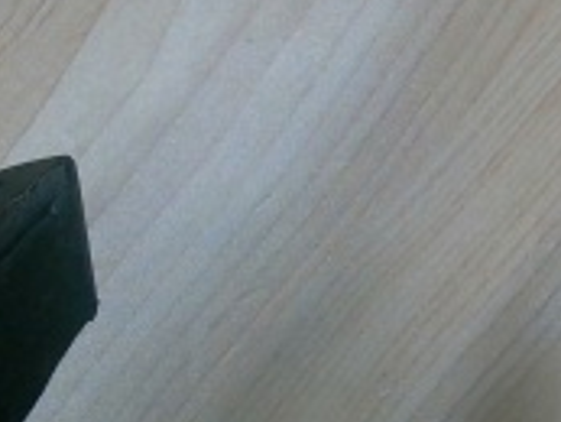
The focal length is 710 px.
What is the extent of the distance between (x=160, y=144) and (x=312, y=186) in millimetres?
33

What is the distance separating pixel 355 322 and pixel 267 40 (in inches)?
2.60

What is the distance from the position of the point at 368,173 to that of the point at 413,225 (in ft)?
0.047

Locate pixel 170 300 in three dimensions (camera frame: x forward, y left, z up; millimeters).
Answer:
(139, 20, -17)

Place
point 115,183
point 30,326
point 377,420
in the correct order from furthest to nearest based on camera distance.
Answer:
point 115,183, point 377,420, point 30,326

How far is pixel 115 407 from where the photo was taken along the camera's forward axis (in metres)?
0.133

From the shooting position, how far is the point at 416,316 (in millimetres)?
133

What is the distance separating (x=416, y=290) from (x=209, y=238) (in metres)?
0.042

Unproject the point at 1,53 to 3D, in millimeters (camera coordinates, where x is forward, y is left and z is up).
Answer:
(163, 60, 35)

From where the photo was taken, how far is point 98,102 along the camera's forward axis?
0.512ft

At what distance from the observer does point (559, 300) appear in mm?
131

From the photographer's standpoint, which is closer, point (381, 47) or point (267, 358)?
point (267, 358)

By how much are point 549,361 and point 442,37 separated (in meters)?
0.074

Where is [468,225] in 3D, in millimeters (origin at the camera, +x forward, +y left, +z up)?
(138, -38, -3)

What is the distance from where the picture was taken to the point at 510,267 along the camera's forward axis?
13.4 centimetres

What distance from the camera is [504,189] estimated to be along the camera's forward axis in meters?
0.140

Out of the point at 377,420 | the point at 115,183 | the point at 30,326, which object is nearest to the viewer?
the point at 30,326

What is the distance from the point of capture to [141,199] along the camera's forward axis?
147 millimetres

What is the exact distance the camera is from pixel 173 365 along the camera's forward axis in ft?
0.442

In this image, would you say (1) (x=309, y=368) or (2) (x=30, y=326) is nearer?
(2) (x=30, y=326)

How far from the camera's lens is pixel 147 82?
0.157m

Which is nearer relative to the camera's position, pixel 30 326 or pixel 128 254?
pixel 30 326
